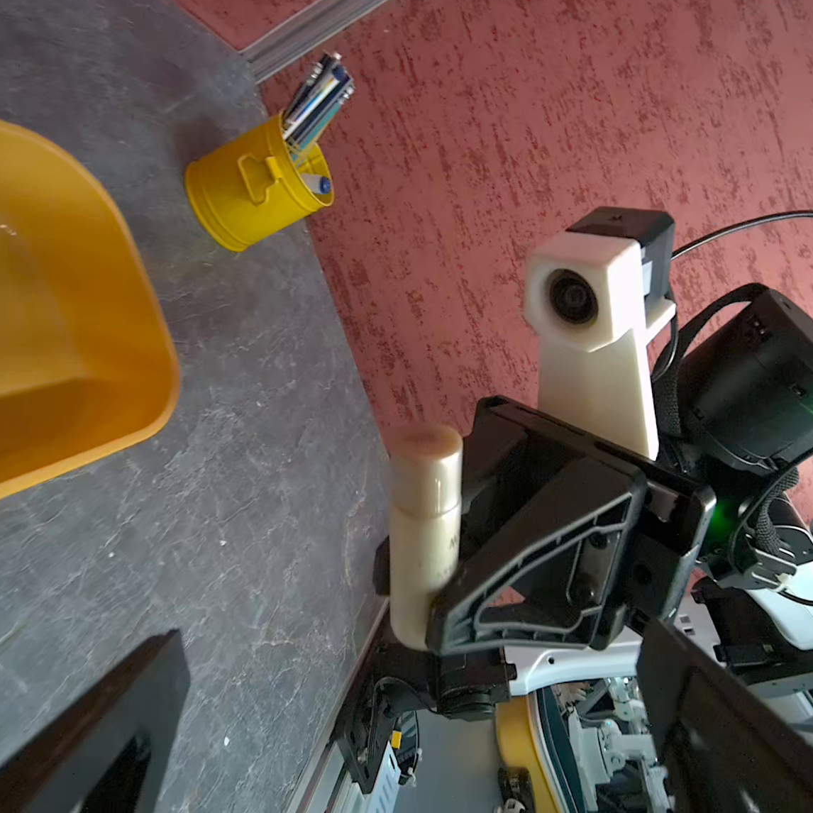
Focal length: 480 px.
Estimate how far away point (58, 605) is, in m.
0.26
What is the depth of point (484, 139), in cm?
70.8
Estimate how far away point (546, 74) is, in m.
0.68
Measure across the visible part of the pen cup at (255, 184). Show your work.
True size ≈ 14.8 cm
Opposite edges: (196, 215), (321, 151)
Apparent size = √((321 - 196)² + (215 - 151)²) = 140 px
